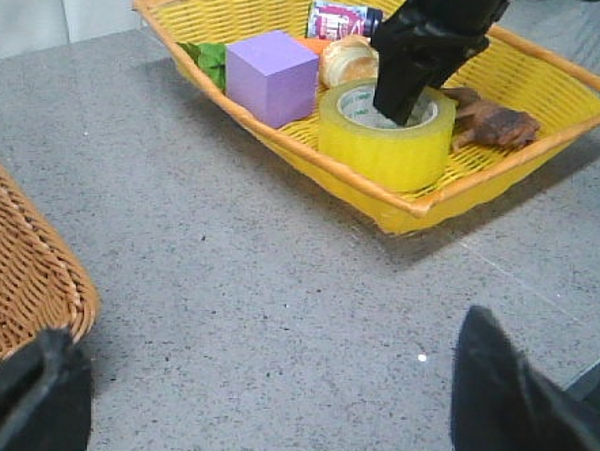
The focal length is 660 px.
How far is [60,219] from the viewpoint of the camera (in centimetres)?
50.2

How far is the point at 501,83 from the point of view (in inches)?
25.54

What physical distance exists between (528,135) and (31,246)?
16.21 inches

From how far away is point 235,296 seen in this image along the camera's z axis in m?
0.444

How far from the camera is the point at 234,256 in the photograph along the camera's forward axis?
1.568ft

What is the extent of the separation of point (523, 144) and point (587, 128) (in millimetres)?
67

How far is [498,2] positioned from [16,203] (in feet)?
1.185

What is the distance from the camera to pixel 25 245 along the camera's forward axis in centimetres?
39.0

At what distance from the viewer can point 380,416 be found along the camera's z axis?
374 mm

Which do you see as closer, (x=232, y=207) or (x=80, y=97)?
(x=232, y=207)

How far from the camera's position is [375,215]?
0.478 m

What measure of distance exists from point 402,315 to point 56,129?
1.204ft

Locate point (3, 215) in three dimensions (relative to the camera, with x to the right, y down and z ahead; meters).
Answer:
(-0.183, -0.006, 0.411)

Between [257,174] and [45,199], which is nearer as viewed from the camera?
[45,199]

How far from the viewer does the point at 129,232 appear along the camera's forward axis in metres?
0.494

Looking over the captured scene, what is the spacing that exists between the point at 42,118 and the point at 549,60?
0.471 metres

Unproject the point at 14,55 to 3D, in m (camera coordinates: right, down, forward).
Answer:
(-0.312, -0.186, 0.728)

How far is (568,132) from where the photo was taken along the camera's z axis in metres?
0.513

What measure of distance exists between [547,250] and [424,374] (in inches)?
6.42

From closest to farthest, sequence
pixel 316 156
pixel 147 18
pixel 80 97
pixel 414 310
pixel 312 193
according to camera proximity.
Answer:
pixel 414 310
pixel 316 156
pixel 312 193
pixel 147 18
pixel 80 97

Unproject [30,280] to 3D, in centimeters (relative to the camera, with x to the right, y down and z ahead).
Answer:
(-15.7, 3.2, 38.6)

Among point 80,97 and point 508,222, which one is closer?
point 508,222

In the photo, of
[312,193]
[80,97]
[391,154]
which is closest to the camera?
[391,154]
